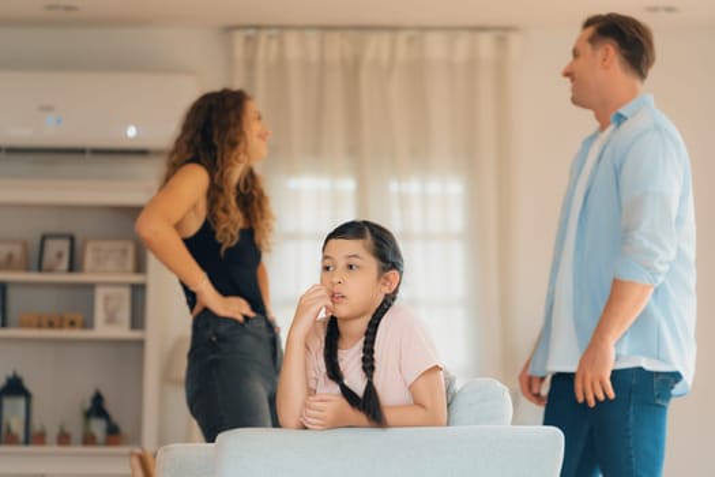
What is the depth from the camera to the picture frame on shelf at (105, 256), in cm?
564.8
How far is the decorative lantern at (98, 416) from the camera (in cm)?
558.6
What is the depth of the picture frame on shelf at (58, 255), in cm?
569.5
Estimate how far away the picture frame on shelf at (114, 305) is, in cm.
558.2
